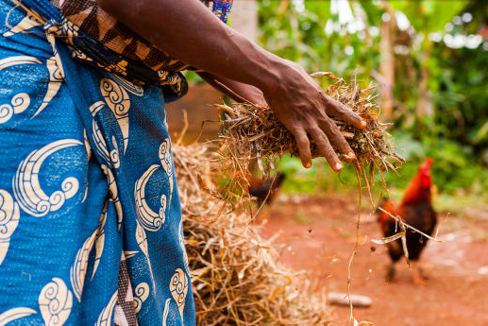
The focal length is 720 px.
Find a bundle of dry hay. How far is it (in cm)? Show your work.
Position in the image: (278, 141)
Edge pixels: (222, 141), (386, 128)
Size in the image = sqrt((386 - 222)**2 + (141 - 128)**2) = 165 px
True size ~ 25.3 cm
Depth = focal length * true size / size in the image = 720 * 25.3 / 165 = 110.4 cm
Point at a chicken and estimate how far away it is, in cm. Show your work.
Position in the image: (414, 218)
Edge pixels: (391, 280), (425, 161)
Size in the image = sqrt((425 - 391)**2 + (280 - 161)**2) = 124 px
True size ~ 43.8 cm
Depth = focal length * true size / size in the image = 720 * 43.8 / 124 = 254.3 cm
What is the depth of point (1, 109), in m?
0.879
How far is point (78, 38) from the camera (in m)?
0.906
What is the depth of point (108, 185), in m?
0.940
